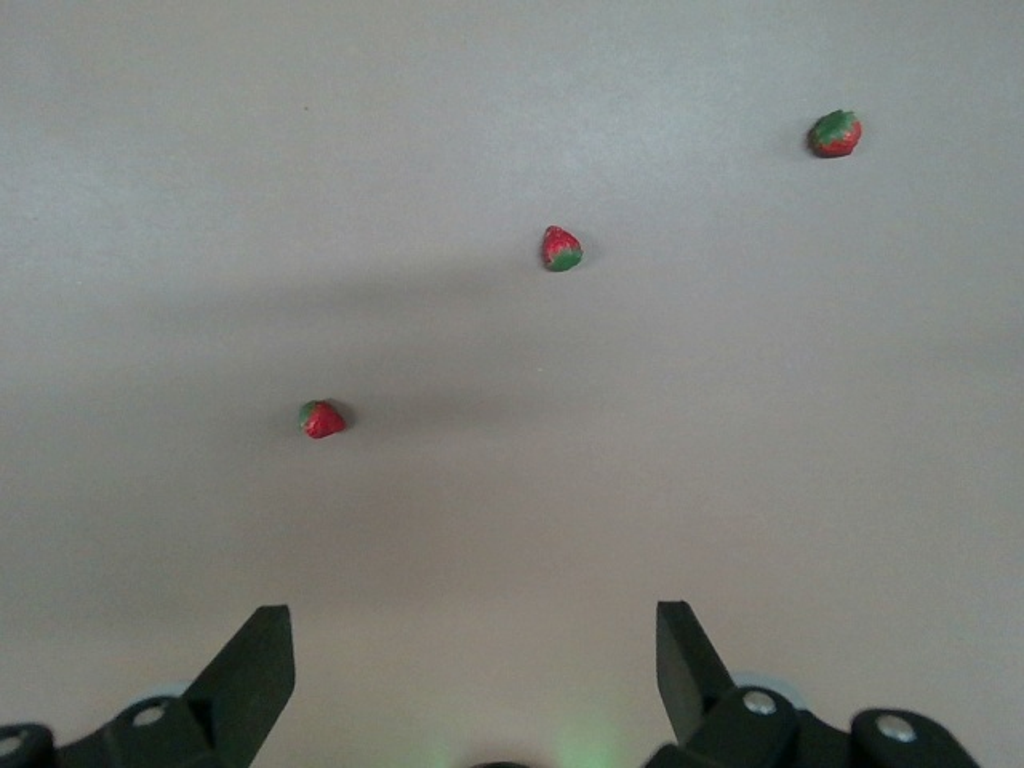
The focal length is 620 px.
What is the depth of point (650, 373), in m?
0.540
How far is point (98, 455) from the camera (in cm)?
57.4
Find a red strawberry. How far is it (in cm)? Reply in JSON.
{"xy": [322, 420], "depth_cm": 53.4}
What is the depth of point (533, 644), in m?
0.629
